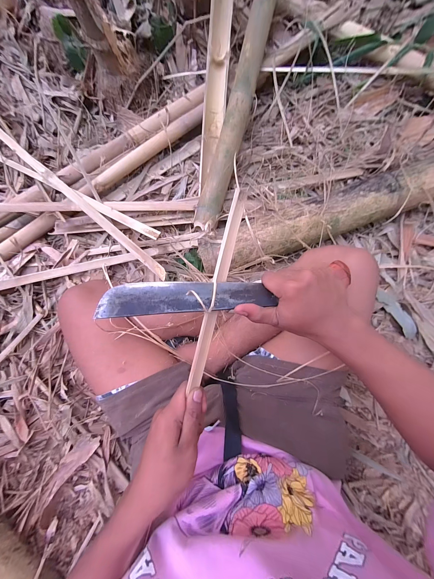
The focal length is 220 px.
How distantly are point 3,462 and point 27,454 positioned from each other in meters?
0.036

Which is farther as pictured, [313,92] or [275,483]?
[313,92]

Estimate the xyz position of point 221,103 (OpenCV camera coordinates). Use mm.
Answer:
(13, -551, 660)

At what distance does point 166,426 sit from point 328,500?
25.4 centimetres

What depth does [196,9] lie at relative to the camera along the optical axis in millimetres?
643

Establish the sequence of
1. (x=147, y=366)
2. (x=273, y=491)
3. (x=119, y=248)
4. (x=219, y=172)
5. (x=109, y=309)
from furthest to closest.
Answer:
(x=119, y=248)
(x=219, y=172)
(x=147, y=366)
(x=273, y=491)
(x=109, y=309)

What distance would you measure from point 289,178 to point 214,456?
27.21 inches

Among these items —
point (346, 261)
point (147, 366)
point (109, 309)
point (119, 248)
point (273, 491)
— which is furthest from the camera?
point (119, 248)

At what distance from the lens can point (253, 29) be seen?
0.588m

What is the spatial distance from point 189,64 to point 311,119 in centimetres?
43.2

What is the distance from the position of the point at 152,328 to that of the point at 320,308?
32.5 centimetres

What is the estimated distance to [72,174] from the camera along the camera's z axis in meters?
0.679

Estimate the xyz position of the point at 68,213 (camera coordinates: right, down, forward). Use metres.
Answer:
(-0.445, -0.228, 0.669)

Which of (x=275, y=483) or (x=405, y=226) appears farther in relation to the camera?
(x=405, y=226)

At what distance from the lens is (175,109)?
70.1cm

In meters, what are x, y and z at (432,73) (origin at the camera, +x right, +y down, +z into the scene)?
(0.586, -0.586, 0.606)

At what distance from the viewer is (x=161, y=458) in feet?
0.745

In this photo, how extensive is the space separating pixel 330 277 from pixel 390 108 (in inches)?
29.54

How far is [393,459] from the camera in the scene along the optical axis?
471mm

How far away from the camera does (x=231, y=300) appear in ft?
0.905

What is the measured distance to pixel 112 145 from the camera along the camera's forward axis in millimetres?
692

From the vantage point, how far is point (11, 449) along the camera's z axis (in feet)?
1.543
